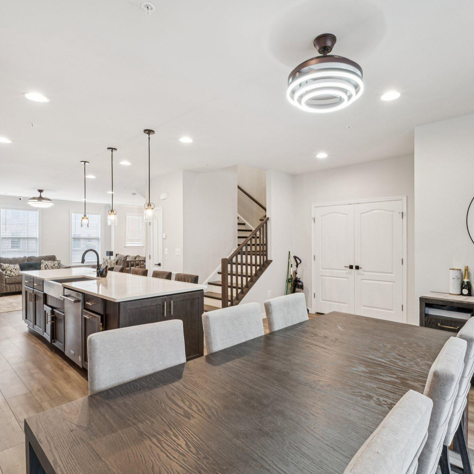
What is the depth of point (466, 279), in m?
3.131
